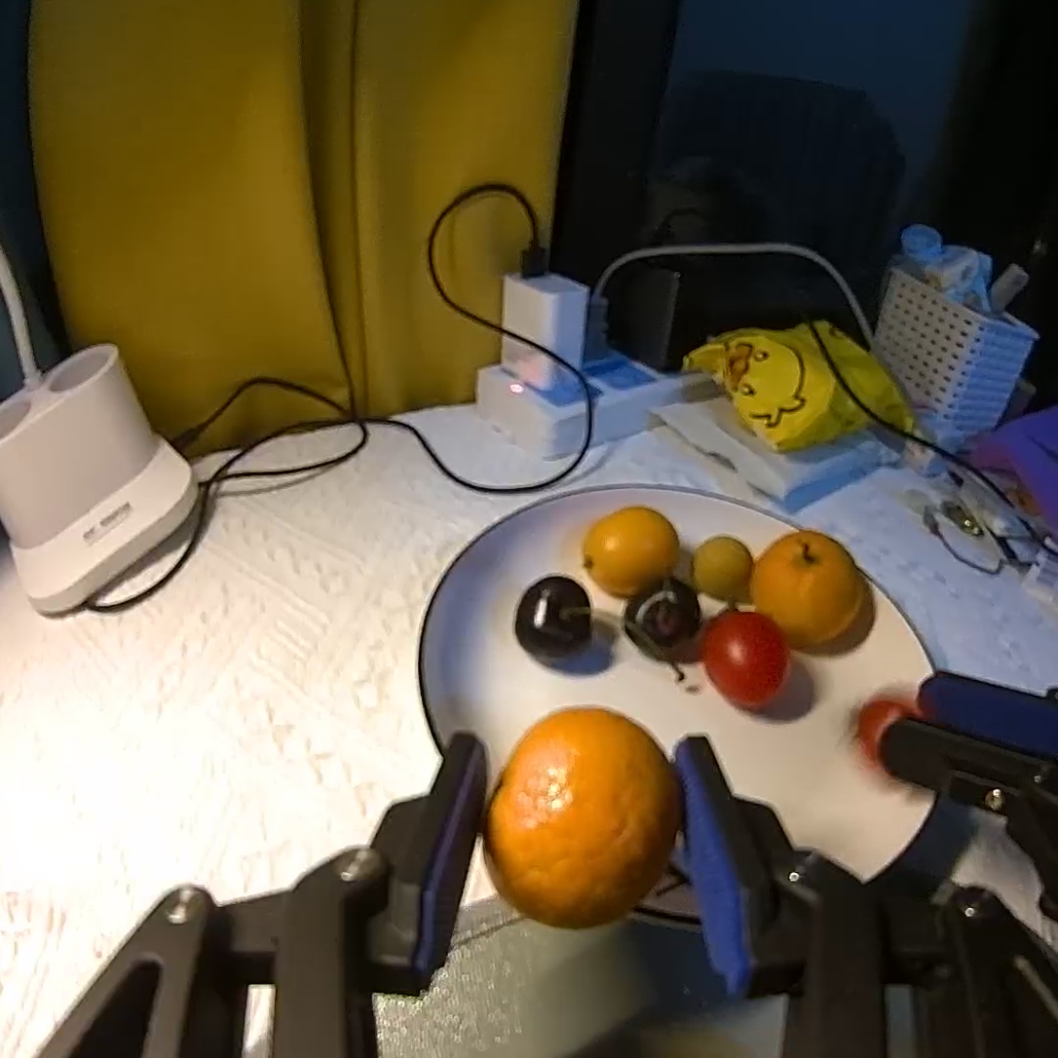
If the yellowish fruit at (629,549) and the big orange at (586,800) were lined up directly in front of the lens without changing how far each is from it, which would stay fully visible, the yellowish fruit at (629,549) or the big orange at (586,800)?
the big orange
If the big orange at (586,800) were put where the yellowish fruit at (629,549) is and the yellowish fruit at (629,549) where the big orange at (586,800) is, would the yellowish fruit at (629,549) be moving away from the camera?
no
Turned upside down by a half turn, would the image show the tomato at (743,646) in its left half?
yes
